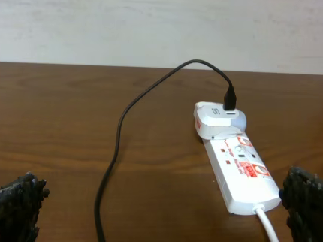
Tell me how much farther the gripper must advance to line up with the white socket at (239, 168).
0.168 m

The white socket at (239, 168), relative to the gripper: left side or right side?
Right

